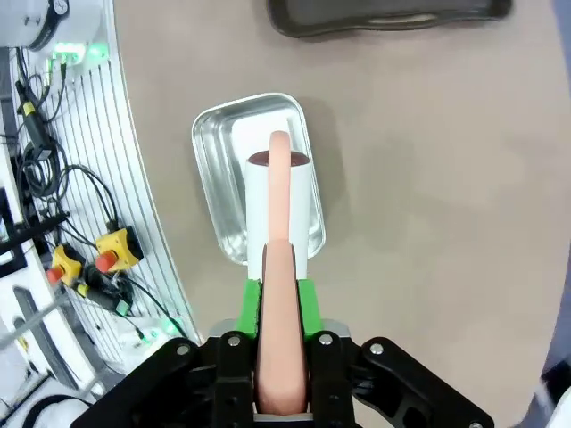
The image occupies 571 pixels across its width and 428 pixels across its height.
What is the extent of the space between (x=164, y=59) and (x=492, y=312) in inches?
22.79

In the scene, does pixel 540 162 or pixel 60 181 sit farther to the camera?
pixel 60 181

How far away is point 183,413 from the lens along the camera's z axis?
0.337ft

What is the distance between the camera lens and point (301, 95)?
35.8 cm

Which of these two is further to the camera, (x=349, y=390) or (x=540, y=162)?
(x=540, y=162)

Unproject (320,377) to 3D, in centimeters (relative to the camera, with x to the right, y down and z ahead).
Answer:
(1.1, 5.1, 9.7)

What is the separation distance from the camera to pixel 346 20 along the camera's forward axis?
0.307 m

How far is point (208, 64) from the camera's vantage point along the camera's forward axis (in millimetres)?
367

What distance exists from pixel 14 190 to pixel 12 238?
307 millimetres

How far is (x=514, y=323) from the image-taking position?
38.9cm

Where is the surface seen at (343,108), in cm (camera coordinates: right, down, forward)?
(6.6, -12.8, 35.3)

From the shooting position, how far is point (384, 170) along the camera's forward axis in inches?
14.42

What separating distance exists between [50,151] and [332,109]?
25.96 inches

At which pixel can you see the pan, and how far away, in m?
(213, 170), 0.379 m

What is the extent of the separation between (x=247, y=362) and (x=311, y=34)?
1.069 feet

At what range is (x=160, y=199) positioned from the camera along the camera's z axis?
444mm

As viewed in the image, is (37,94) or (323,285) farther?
(37,94)

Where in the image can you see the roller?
(281, 206)

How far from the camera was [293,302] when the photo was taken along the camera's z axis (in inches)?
5.40
